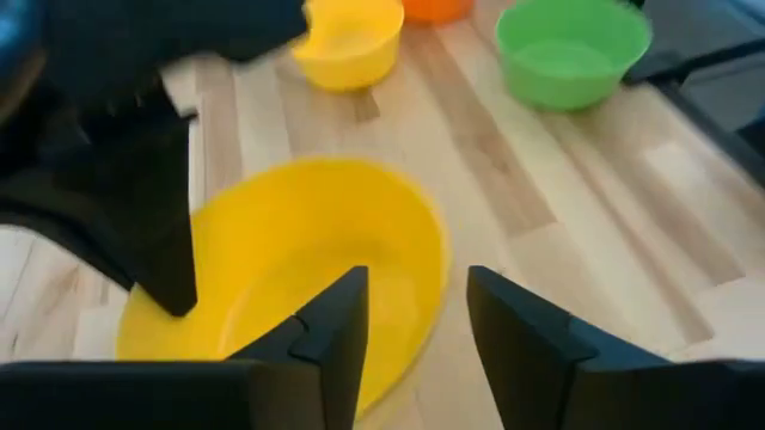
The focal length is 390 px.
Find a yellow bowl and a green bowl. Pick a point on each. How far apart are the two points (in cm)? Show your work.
Yellow bowl: pixel (282, 219), depth: about 19.3 cm
Green bowl: pixel (571, 42), depth: about 37.4 cm
Difference across the image: about 29.0 cm
Depth difference = 37.4 - 19.3 = 18.1 cm
Distance = sqrt(difference across the image^2 + depth difference^2) = sqrt(29.0^2 + 18.1^2) = 34.2 cm
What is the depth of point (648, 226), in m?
0.270
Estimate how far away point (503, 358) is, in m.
0.082
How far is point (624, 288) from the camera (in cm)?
24.9
